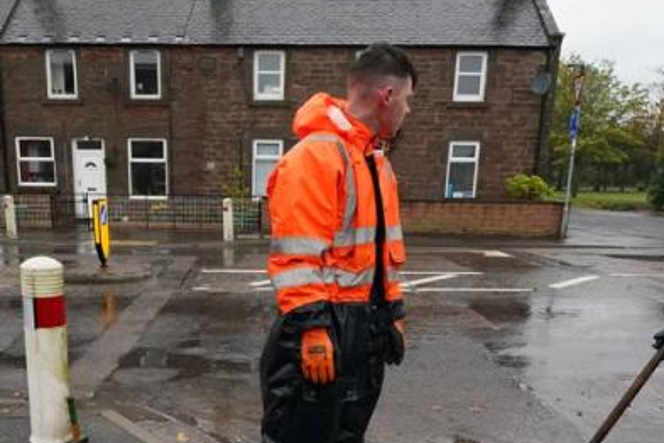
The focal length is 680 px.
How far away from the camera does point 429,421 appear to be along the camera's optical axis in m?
5.00

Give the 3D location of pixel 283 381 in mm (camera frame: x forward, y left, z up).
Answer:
(2596, 197, -632)

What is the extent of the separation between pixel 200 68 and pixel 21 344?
17136mm

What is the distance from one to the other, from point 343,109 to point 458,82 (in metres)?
21.1

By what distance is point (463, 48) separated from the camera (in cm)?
2320

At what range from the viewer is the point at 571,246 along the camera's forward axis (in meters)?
18.6

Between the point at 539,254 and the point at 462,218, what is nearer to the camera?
the point at 539,254

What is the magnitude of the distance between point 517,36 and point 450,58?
2.13m

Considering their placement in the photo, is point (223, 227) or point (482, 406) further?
point (223, 227)

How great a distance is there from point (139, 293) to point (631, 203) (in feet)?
144

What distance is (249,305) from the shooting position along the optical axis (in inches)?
371

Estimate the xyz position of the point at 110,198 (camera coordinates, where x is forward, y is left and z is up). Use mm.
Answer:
(21833, 7264, 682)

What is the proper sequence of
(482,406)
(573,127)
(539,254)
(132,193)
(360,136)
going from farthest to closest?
(132,193) > (573,127) > (539,254) > (482,406) > (360,136)

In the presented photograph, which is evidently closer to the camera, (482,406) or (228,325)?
(482,406)

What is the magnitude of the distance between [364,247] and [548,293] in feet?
29.7

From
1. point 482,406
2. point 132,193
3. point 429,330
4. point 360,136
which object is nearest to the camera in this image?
point 360,136

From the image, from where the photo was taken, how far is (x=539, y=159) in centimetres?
2370

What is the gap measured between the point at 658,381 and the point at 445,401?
2100 millimetres

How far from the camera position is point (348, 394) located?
2.72m

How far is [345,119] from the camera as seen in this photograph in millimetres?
2797

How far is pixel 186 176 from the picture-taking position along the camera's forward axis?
23143 millimetres

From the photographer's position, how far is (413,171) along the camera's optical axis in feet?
76.3

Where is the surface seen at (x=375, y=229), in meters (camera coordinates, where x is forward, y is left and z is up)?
(2.80, -0.16, -0.05)
